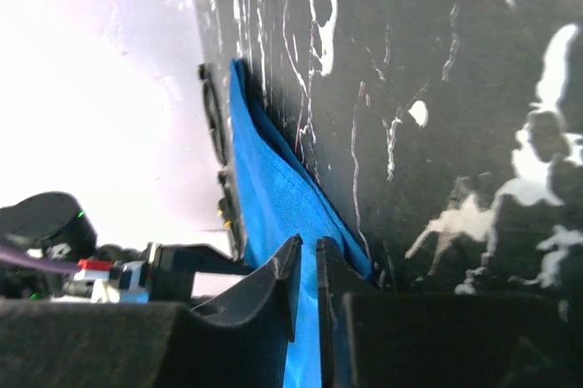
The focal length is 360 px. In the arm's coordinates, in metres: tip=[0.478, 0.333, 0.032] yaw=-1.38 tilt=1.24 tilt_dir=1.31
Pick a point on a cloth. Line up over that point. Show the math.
Cloth: pixel (286, 207)
Spot straight below the gripper: (331, 238)
Error right in the picture ≈ -0.046 m
Error up in the picture ≈ -0.005 m, after correcting for the viewing angle (in raw pixels, the point is above the landing spot)
Picture right, in the arm's axes = (cos(yaw), sin(yaw)) = (cos(-1.38), sin(-1.38)) = (0.190, -0.982)
Picture up, in the arm's axes = (-sin(yaw), cos(yaw)) = (0.982, 0.190)
Move = error right × picture right + error up × picture up = -0.046 × (0.190, -0.982) + (-0.005) × (0.982, 0.190) = (-0.014, 0.044) m
Target = tip + move = (0.478, 0.333) + (-0.014, 0.044) = (0.464, 0.377) m
Length of the move = √((-0.014)² + 0.044²) = 0.046 m
Lined up before the move (within 0.02 m)? 0.046 ≥ 0.02, so no
